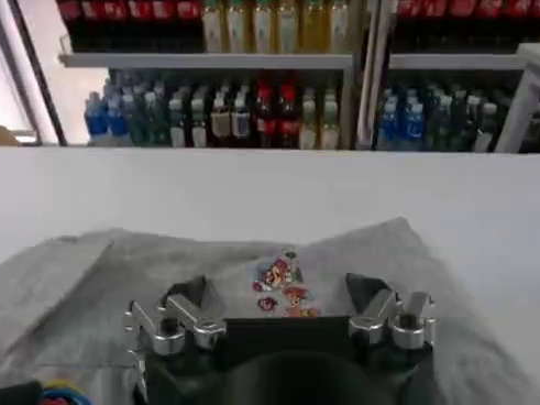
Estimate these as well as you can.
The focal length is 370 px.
(1) Tell me the distance between the camera and the spot at pixel (168, 64). Report lengths in inches.
Solution: 43.0 in
(2) Is the spot at pixel (485, 302) less than 5 in away from where the picture was taken?
Solution: No
(3) Distance of the spot at pixel (222, 239) from the lens? Report lengths in inches.
Solution: 11.2 in
(4) what is distance of the spot at pixel (57, 68) to the camera
Report lengths in inches.
Solution: 71.0 in
(5) i need the depth for the spot at pixel (150, 34)
Report lengths in inches.
Solution: 42.8 in
(6) Depth to the spot at pixel (231, 229), please. Report lengths in inches.
Solution: 11.7 in
